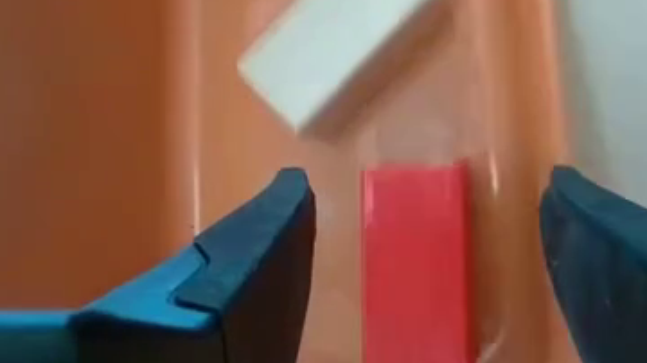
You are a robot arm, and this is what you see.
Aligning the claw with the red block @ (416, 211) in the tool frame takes 0.1 inches right and 1.2 inches down.
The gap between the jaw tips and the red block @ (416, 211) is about 2.1 inches.
